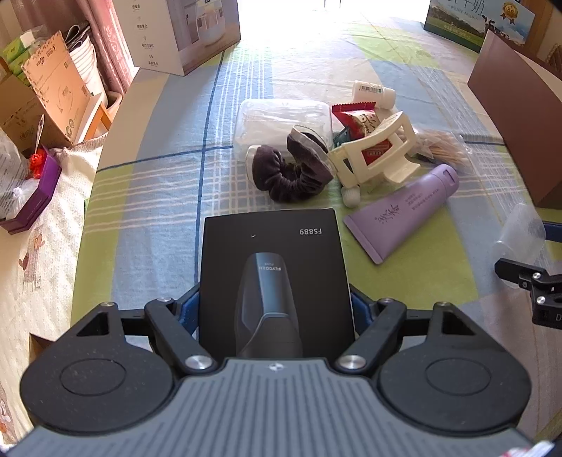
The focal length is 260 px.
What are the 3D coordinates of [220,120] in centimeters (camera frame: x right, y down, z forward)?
(-5.7, -10.8, 25.3)

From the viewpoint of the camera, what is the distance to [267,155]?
0.18 meters

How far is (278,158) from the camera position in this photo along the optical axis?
0.618 feet

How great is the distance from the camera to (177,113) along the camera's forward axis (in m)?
0.26

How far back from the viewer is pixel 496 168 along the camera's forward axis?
8.78 inches

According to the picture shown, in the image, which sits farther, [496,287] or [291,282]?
[496,287]

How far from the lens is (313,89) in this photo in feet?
0.90

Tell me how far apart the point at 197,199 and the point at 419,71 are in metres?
0.37

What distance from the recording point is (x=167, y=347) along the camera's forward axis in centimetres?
6.6

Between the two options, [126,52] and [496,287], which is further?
[126,52]

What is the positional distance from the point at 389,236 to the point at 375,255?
1.8 cm

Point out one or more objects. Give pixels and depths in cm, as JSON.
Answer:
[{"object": "black box", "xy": [274, 267], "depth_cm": 12.4}, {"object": "dark scrunchie", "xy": [292, 172], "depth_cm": 18.9}]

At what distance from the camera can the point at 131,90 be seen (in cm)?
29.6

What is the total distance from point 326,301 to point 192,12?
0.35 meters

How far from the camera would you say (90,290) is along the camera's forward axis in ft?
0.56

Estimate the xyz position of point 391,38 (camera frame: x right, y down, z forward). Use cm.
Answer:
(21.6, -34.8, 36.6)

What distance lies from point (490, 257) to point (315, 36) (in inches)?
15.93

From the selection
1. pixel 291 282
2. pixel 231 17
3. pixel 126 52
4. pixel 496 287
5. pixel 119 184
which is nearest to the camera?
pixel 291 282
